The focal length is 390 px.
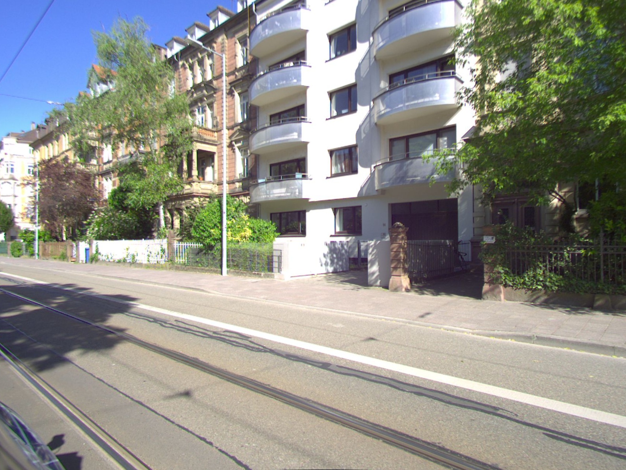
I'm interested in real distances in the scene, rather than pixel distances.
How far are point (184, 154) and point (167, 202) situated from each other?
12.1ft

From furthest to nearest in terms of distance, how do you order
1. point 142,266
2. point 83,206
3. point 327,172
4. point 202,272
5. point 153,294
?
point 83,206 → point 142,266 → point 327,172 → point 202,272 → point 153,294

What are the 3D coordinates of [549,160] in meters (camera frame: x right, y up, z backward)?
(4.94, 1.51, -7.95)

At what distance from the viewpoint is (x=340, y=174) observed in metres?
19.2

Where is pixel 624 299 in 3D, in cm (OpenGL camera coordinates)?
(586, -117, -711)

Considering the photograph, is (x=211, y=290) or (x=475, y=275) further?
(x=475, y=275)

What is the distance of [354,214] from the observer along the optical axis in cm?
2258

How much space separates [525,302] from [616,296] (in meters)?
1.58

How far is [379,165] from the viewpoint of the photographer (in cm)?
1659

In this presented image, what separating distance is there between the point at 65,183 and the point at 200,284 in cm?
2798

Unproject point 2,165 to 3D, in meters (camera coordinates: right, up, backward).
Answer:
(-58.34, 12.75, -75.84)

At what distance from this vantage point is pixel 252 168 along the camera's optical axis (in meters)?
24.4

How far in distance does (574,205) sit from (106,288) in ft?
49.2

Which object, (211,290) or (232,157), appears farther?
(232,157)

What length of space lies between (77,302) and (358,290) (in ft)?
23.6

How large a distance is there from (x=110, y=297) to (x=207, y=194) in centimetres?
1552

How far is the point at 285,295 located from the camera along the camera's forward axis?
10.9 metres

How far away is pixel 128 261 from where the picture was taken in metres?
22.5

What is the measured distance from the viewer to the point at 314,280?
1378 centimetres

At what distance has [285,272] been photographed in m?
13.8

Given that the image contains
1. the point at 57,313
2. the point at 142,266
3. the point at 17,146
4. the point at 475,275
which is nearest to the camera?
the point at 57,313

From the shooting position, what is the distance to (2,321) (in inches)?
303

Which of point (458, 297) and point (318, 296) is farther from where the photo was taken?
point (318, 296)
